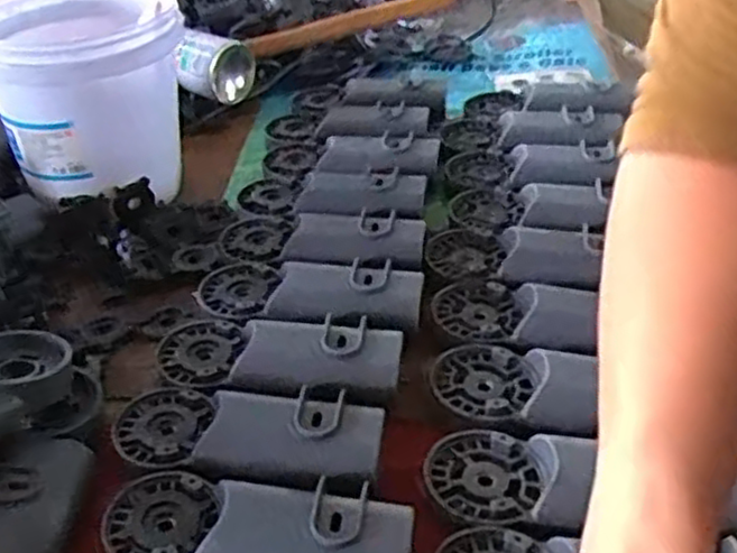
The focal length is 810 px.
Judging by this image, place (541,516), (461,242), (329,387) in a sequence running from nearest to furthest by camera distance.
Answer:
(541,516)
(329,387)
(461,242)

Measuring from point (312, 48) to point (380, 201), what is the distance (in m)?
0.370

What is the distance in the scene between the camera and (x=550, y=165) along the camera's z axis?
2.353ft

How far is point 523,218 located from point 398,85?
10.27 inches

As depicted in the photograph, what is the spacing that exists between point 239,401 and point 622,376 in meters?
0.249

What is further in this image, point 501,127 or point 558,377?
point 501,127

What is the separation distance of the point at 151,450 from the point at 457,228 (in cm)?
31.6

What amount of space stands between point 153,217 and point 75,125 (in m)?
0.102

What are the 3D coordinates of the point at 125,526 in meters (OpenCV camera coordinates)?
(-0.130, 0.134, 0.427)

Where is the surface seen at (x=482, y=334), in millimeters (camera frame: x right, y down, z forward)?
(75, 39, 556)

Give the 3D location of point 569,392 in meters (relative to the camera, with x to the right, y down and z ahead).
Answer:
(0.116, 0.067, 0.496)

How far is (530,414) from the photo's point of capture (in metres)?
0.494

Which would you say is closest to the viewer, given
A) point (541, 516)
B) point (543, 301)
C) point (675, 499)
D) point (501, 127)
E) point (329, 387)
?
point (675, 499)

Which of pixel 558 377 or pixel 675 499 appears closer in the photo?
pixel 675 499

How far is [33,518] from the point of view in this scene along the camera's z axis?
0.422 m

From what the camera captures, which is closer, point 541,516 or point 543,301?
point 541,516

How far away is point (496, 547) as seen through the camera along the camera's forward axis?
1.397ft

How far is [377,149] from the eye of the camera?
28.63 inches

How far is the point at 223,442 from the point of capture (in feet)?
1.530

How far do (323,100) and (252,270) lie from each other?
311mm

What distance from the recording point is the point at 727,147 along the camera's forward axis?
308mm

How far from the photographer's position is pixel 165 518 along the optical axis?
433 millimetres

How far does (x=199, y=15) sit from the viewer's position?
1.009 meters
